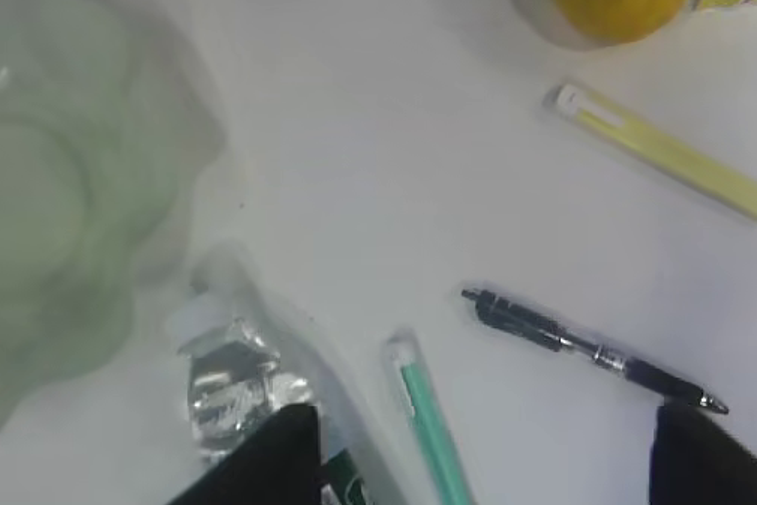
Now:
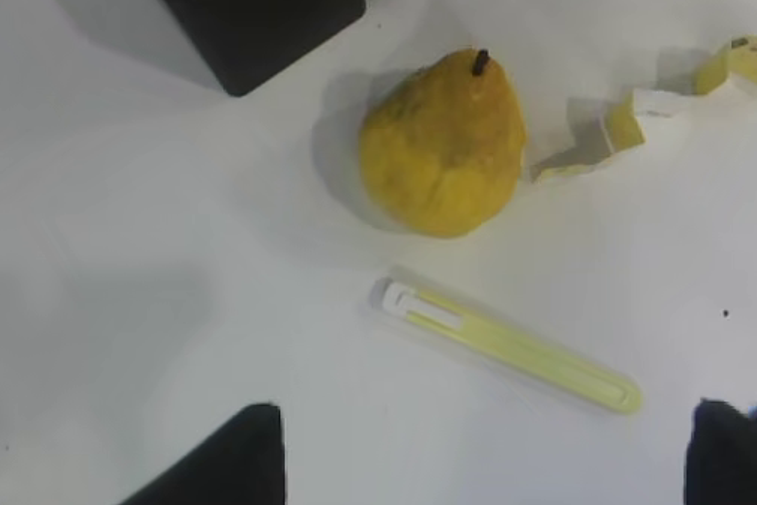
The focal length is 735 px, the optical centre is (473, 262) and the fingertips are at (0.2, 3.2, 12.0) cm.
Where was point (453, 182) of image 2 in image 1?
out of view
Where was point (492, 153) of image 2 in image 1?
out of view
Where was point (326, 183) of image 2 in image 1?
[514, 4]
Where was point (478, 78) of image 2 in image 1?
out of view
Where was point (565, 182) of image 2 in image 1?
[723, 13]
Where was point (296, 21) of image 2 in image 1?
out of view
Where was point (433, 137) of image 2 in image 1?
out of view
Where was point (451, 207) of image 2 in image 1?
[631, 2]
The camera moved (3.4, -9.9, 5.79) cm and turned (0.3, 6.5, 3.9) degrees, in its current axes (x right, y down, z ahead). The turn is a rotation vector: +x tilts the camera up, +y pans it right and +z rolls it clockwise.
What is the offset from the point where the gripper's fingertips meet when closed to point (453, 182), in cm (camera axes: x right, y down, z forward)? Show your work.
Same point in image 1: out of view, so can't triangulate
Depth by eye ≈ 28.3 cm
Right of the camera = (x - centre x) × depth / focal length = (453 - 473) × 28.3 / 735 = -0.8 cm
Down from the camera = (y - centre y) × depth / focal length = (182 - 262) × 28.3 / 735 = -3.1 cm
From the fingertips = (right, down, depth) - fingertips = (-0.8, -3.1, 28.3) - (0.2, 3.2, 12.0) = (-1.0, -6.3, 16.3) cm
Is that point where the fingertips would close? no
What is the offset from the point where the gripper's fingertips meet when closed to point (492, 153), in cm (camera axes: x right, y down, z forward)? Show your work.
Same point in image 1: out of view, so can't triangulate
Depth by eye ≈ 28.6 cm
Right of the camera = (x - centre x) × depth / focal length = (492 - 473) × 28.6 / 735 = 0.7 cm
Down from the camera = (y - centre y) × depth / focal length = (153 - 262) × 28.6 / 735 = -4.2 cm
From the fingertips = (right, down, depth) - fingertips = (0.7, -4.2, 28.6) - (0.2, 3.2, 12.0) = (0.5, -7.4, 16.6) cm
Is that point where the fingertips would close? no
